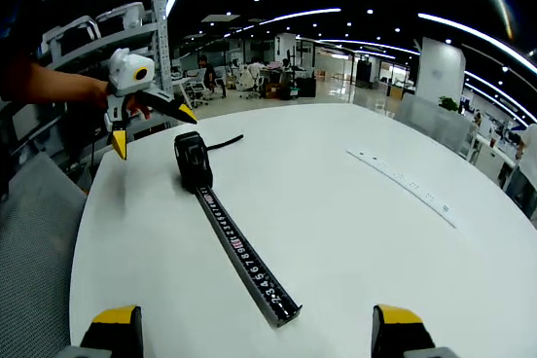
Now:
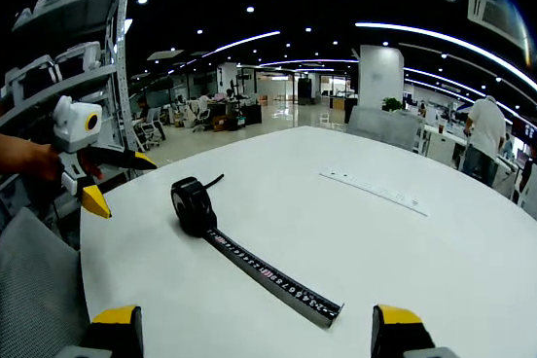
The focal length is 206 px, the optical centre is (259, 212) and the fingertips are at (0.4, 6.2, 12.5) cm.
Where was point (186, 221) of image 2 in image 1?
[184, 175]
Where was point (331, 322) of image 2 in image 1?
[282, 322]
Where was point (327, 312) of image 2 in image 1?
[281, 308]
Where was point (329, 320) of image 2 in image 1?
[279, 319]
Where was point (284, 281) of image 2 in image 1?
[250, 257]
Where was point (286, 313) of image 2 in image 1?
[244, 295]
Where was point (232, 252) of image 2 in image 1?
[213, 213]
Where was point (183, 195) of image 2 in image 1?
[181, 148]
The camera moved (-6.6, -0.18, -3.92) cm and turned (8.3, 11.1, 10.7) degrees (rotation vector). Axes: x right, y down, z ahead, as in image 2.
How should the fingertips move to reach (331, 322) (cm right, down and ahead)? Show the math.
Same point in image 1: (282, 322)
Lens distortion: too large to triangulate
Depth ≈ 18.7 cm
Right of the camera ≈ 7.6 cm
Down from the camera ≈ 11.6 cm
Offset = (right, down, depth) − fingertips = (7.6, 11.6, 18.7) − (0.4, 6.2, 12.5) = (7.2, 5.4, 6.2) cm
If I closed now, would that point be between the fingertips? no
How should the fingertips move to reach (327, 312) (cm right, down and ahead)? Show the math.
Same point in image 1: (281, 308)
Lens distortion: too large to triangulate
Depth ≈ 19.2 cm
Right of the camera ≈ 7.2 cm
Down from the camera ≈ 10.6 cm
Offset = (right, down, depth) − fingertips = (7.2, 10.6, 19.2) − (0.4, 6.2, 12.5) = (6.8, 4.4, 6.7) cm
If I closed now, would that point be between the fingertips? no
